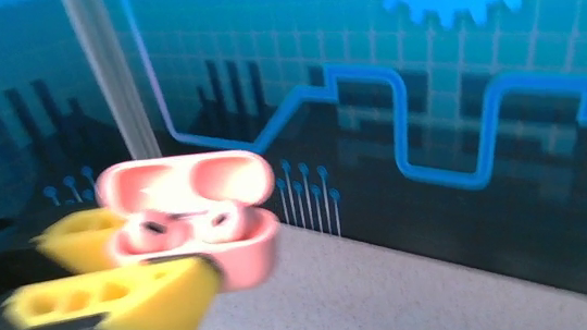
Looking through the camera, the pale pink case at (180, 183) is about 16 centimetres away.
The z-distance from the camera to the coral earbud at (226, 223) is 15 centimetres.
